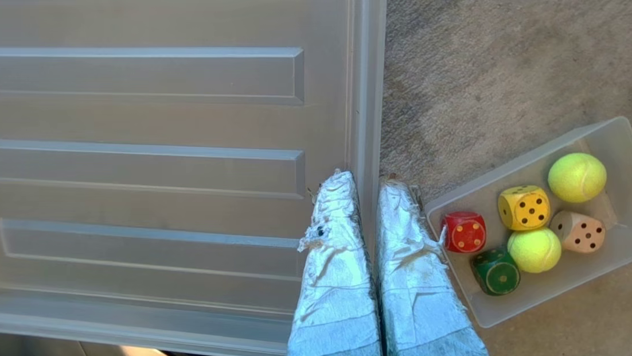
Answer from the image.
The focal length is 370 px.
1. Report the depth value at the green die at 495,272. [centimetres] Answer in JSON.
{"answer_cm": 48.6}
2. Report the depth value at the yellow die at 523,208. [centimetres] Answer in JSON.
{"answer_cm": 46.9}
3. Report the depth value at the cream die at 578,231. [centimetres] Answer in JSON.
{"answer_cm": 47.1}
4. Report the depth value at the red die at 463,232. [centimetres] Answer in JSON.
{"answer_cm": 47.7}
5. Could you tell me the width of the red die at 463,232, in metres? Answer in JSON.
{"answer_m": 0.051}
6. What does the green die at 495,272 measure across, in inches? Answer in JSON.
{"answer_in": 2.1}
